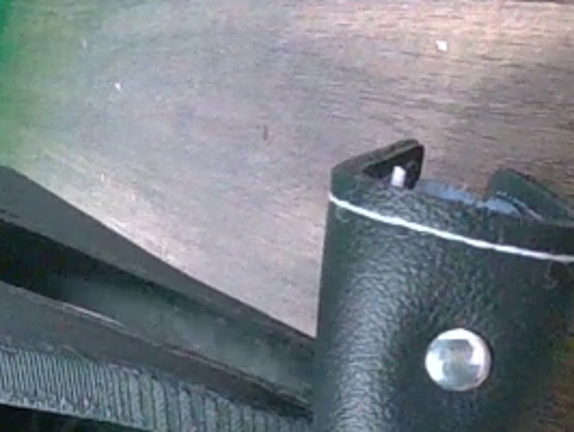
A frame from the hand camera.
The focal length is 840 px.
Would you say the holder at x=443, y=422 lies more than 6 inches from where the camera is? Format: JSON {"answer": false}
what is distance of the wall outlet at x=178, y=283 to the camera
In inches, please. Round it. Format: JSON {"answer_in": null}
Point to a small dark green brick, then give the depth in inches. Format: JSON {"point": null, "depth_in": null}
